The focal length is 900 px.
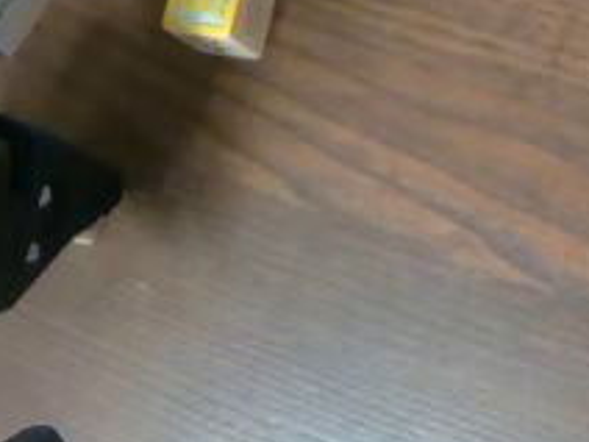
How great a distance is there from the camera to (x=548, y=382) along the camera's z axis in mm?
325

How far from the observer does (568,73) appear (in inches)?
13.23

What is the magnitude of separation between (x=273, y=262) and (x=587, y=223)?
0.413 feet

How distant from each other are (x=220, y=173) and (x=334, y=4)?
0.085 metres

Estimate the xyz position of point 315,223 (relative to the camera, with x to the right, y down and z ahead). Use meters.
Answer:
(0.010, 0.001, 0.369)

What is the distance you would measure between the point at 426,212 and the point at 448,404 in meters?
0.073

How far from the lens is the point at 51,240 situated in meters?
0.361

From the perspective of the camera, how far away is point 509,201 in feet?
1.113

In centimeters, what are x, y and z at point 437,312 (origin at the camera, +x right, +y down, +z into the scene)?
(5.5, 3.5, 34.5)

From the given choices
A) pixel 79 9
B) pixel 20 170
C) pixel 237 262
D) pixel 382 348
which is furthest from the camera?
pixel 79 9

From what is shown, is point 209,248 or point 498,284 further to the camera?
point 209,248

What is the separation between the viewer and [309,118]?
0.377 meters

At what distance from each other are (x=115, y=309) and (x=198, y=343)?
40 millimetres

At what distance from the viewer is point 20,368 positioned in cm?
41.2

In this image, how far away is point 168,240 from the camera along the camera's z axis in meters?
0.394

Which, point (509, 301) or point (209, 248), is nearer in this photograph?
point (509, 301)

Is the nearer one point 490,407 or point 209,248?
point 490,407

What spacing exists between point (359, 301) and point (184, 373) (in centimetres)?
7.7

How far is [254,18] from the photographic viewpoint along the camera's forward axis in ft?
1.231

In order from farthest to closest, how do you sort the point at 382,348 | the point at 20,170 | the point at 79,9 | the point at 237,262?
the point at 79,9, the point at 237,262, the point at 382,348, the point at 20,170

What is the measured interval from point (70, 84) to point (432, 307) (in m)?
0.191

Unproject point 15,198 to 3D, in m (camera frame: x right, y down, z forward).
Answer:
(-0.089, -0.008, 0.326)

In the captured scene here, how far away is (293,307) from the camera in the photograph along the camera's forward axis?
368 mm
